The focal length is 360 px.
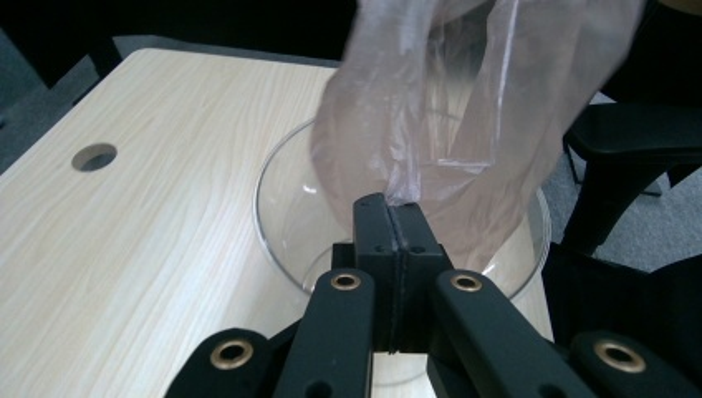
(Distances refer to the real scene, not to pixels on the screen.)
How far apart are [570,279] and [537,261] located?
35.1 centimetres

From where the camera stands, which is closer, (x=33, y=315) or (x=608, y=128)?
(x=33, y=315)

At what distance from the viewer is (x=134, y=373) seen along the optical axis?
0.937 feet

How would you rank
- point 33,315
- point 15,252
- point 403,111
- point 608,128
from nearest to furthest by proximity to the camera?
point 403,111 → point 33,315 → point 15,252 → point 608,128

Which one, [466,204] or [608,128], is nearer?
[466,204]

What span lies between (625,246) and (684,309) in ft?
3.25

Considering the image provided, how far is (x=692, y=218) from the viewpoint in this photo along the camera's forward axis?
1.26 m

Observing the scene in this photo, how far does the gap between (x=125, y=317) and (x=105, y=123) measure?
0.961 ft

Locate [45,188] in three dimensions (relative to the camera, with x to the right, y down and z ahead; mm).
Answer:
(-347, -13, 404)

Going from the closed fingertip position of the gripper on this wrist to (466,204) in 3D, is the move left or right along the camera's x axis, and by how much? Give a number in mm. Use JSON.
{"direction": "right", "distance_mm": 42}

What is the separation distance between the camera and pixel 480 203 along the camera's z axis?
0.16 metres

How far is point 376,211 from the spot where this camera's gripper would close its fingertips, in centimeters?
0.6

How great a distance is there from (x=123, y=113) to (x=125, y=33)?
1.43 m

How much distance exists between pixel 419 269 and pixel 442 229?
0.08 meters

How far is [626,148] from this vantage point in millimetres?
421

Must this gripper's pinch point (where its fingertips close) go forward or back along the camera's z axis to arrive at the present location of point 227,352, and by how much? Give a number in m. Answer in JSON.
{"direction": "back", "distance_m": 0.054}

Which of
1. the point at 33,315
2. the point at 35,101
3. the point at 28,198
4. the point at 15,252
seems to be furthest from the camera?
the point at 35,101

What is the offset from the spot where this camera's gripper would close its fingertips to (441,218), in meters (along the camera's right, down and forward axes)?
(0.030, 0.001, 0.045)

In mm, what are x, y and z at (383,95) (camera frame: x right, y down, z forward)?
(13, -43, 149)

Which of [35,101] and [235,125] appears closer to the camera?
[235,125]

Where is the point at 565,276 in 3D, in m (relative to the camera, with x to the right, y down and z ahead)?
(0.284, 0.102, 0.474)

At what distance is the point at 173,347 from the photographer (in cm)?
29.9

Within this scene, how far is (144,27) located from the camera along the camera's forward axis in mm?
1546

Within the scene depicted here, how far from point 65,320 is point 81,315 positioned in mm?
13

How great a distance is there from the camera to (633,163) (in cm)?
43.6

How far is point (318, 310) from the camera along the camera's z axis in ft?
0.21

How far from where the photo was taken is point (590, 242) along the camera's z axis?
0.60 meters
